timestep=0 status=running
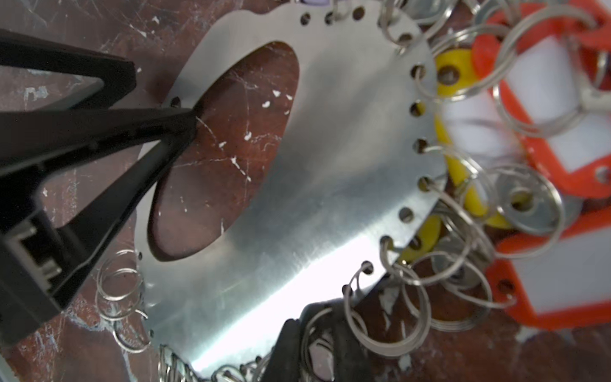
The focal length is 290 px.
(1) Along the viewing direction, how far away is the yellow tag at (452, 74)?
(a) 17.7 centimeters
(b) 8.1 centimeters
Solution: b
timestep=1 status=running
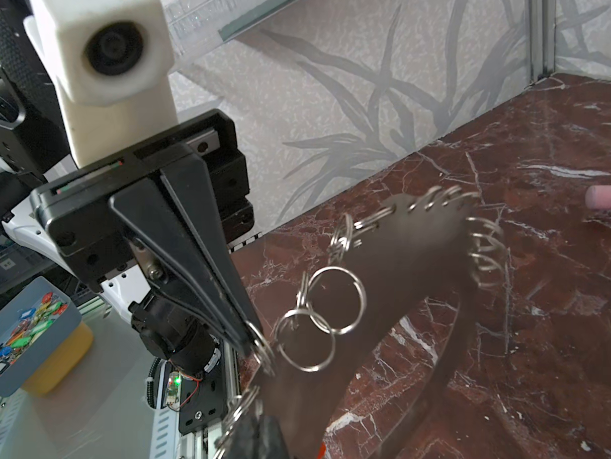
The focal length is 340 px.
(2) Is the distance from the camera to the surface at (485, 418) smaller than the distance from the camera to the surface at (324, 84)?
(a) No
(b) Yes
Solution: b
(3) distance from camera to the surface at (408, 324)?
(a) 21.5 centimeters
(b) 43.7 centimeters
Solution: b
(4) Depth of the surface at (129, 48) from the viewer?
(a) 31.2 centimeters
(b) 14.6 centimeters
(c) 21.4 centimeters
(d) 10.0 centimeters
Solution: d
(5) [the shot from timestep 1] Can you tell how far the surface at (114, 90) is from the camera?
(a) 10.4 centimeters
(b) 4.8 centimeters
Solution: a
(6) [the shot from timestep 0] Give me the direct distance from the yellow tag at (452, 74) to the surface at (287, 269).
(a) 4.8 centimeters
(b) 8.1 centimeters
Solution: b
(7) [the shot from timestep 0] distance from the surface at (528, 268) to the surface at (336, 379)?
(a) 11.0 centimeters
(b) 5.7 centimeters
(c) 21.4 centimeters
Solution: b
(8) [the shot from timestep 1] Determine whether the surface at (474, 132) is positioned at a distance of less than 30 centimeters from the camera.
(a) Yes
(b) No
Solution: b
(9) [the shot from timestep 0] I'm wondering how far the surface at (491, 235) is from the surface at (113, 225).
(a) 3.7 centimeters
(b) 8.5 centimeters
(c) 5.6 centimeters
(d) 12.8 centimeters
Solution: d
